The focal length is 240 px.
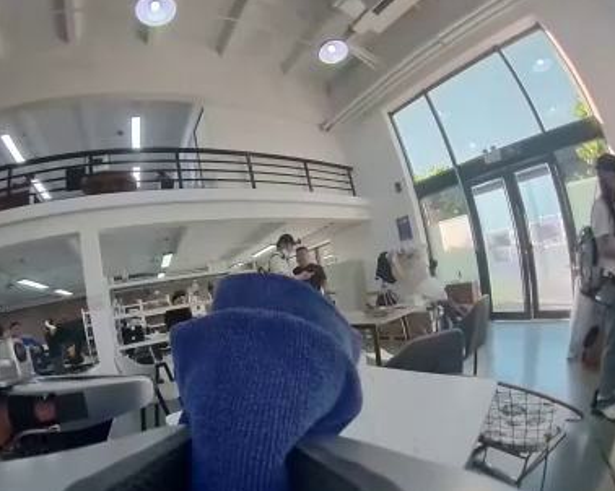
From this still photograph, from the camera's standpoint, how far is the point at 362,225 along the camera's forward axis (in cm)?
592.2

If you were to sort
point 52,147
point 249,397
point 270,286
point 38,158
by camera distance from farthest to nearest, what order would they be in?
1. point 52,147
2. point 38,158
3. point 270,286
4. point 249,397

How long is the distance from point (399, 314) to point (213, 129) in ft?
14.529

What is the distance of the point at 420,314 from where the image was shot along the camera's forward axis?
3.674 meters

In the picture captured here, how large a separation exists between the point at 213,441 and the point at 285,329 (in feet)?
0.169

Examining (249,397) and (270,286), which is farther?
(270,286)

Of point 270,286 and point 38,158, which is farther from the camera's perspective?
point 38,158

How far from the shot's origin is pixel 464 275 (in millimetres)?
4290

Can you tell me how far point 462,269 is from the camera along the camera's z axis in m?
4.326

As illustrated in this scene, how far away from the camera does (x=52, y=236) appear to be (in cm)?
217.6

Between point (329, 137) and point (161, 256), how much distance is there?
15.936 feet

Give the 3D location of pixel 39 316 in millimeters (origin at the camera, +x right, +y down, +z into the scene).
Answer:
(-7349, 1566, 4055)

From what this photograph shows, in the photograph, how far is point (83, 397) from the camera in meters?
0.094

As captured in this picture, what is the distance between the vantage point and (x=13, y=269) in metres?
2.708

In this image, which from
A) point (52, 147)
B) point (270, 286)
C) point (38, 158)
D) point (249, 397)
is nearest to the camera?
point (249, 397)

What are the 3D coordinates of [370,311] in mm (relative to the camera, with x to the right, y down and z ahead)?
(617, 608, 2359)

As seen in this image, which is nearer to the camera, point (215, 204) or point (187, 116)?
point (215, 204)

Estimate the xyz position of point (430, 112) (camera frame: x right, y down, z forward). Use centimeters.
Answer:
(246.4, -262.3, 477.6)

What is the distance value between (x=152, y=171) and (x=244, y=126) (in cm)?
211.7

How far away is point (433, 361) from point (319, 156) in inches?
213.01

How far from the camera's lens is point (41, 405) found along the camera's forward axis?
0.230 ft

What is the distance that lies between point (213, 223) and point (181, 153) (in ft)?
4.725

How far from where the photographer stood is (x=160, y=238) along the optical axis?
4.033 metres
